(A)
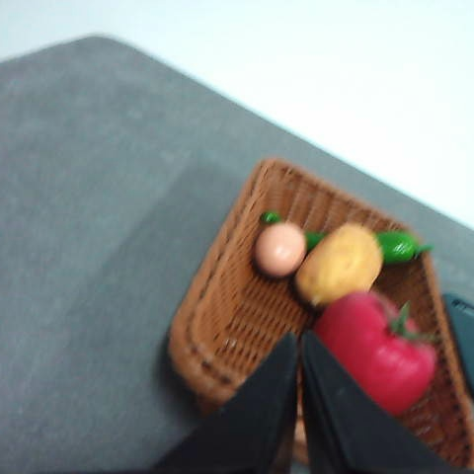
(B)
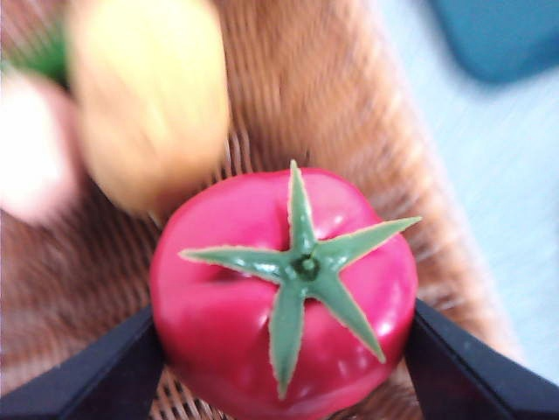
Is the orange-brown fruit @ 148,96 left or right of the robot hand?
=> left
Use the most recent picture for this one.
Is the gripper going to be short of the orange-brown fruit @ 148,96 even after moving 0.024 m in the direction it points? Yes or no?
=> yes
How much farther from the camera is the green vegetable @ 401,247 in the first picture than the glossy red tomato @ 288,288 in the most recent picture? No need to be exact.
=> 0.33 m
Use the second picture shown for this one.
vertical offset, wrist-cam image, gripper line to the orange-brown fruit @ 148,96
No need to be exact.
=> up by 0.06 m
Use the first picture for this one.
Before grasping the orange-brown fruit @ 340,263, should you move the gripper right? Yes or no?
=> yes
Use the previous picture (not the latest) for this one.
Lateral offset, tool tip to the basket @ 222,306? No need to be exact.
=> left by 0.05 m
